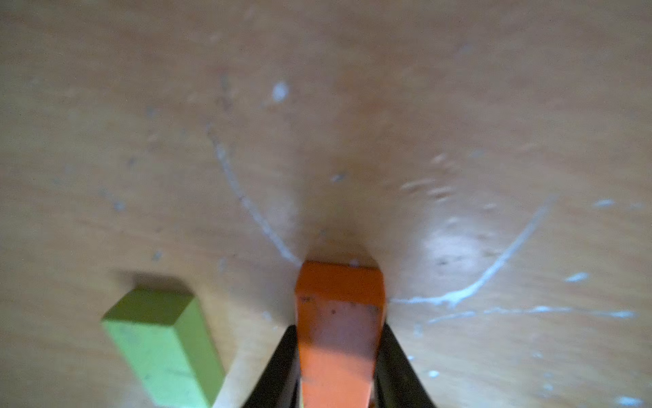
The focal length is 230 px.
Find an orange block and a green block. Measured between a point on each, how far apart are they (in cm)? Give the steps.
Orange block: at (338, 293), depth ≈ 7.3 cm
Green block: at (155, 326), depth ≈ 8.7 cm
Gap across the image ≈ 7.2 cm
Depth gap = 8.7 − 7.3 = 1.4 cm
Total distance = √(gap across the image² + depth gap²) = √(7.2² + 1.4²) = 7.3 cm
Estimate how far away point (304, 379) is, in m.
0.09
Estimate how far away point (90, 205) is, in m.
0.08
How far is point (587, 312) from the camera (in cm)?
8.2
